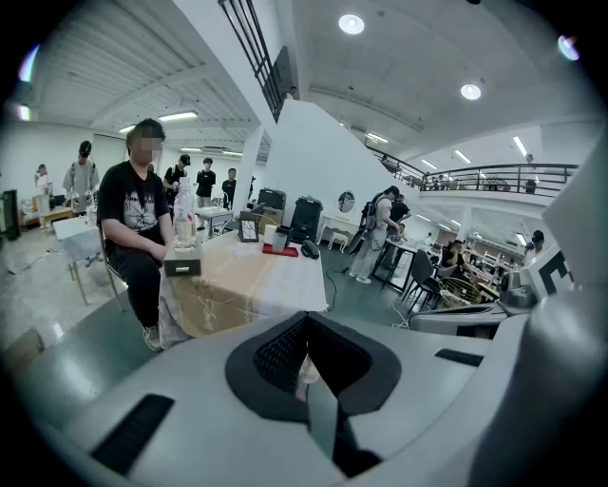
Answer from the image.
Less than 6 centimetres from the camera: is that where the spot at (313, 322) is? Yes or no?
no
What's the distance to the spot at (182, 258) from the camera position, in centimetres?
Along the camera's viewing axis, the spot at (182, 258) is 36.9 centimetres out.
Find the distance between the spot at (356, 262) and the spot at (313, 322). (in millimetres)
In the real scene, the spot at (356, 262) and the spot at (313, 322) are separated by 2310 millimetres, point to point.
